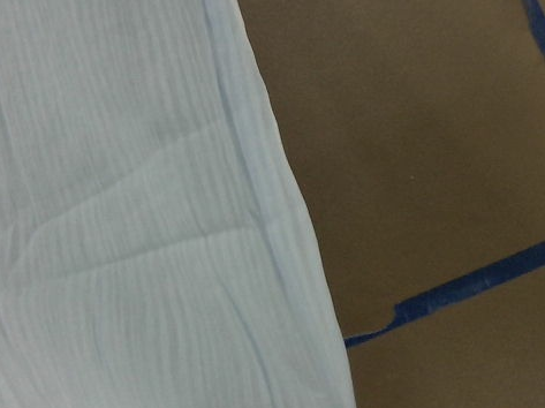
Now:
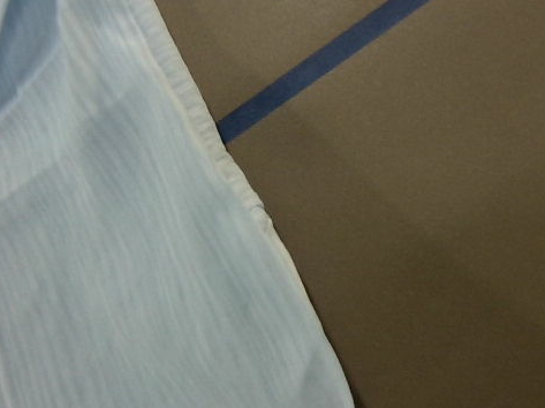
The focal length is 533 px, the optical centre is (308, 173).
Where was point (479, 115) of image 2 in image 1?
out of view
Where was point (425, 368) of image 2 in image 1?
out of view
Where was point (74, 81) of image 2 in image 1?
out of view
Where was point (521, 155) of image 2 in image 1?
out of view
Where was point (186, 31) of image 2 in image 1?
out of view
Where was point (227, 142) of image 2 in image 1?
out of view
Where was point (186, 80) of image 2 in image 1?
out of view
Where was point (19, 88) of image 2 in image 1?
out of view
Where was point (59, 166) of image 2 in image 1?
out of view
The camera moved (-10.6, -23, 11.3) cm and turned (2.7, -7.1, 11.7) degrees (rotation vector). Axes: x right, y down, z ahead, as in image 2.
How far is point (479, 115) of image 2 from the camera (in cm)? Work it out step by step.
In image 1: out of view, so can't triangulate
Estimated depth: about 19.7 cm
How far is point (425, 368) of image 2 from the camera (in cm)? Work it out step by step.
In image 1: out of view, so can't triangulate
Estimated depth: about 18.7 cm
